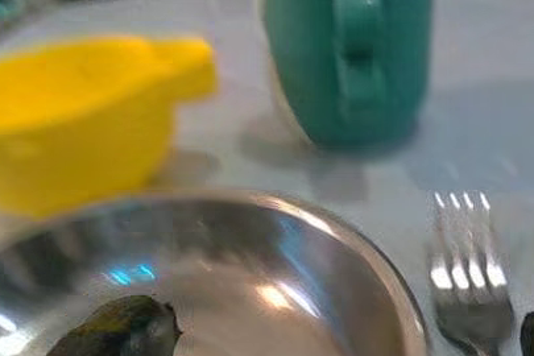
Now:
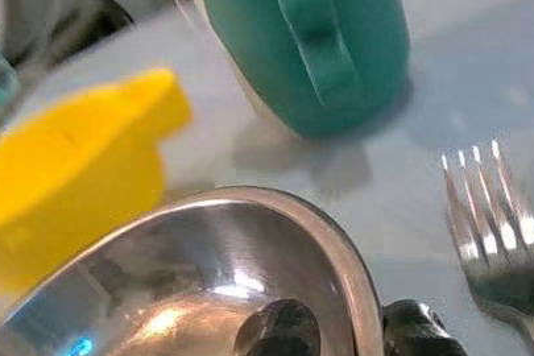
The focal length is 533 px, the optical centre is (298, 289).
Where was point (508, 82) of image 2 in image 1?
[501, 150]
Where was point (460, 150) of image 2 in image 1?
[452, 194]
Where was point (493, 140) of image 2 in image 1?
[481, 193]
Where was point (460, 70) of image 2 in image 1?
[462, 127]
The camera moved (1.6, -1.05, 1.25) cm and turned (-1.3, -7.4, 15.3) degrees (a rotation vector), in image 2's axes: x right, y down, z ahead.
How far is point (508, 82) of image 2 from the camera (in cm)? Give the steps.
Same point in image 1: (501, 150)
Lens distortion: small
Corrected for the turn = (501, 150) rotated by (1.3, 7.4, -15.3) degrees = (536, 68)
Shift in x = 536 − 508 = 28 px
Pixels from centre = 536 − 298 = 238 px
Depth = (focal length × move right − pixels from centre × move ahead) / shift = (533 × 1.6 − 238 × 1.25) / 28 = (852.8 − 297.5) / 28 = 555.3 / 28 = 19.8 cm
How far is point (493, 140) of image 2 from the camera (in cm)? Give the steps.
Same point in image 1: (481, 193)
Lens distortion: small
Corrected for the turn = (481, 193) rotated by (1.3, 7.4, -15.3) degrees = (526, 118)
Shift in x = 526 − 493 = 33 px
Pixels from centre = 526 − 298 = 228 px
Depth = (focal length × move right − pixels from centre × move ahead) / shift = (533 × 1.6 − 228 × 1.25) / 33 = (852.8 − 285) / 33 = 567.8 / 33 = 17.2 cm
